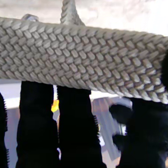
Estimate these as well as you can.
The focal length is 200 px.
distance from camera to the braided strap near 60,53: 9.9 centimeters
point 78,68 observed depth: 10.0 centimeters
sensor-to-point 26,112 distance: 10.6 centimeters
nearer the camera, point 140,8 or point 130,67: Point 130,67
